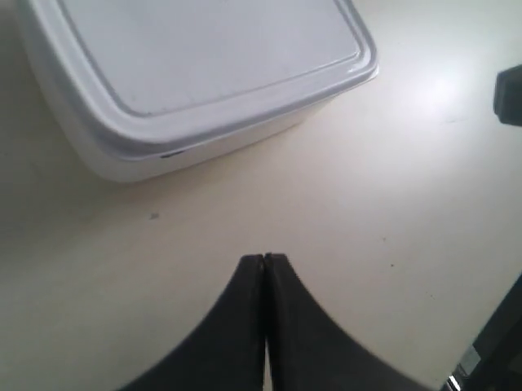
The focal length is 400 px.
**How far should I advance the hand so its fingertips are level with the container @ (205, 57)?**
66 mm

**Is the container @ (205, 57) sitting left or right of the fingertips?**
left

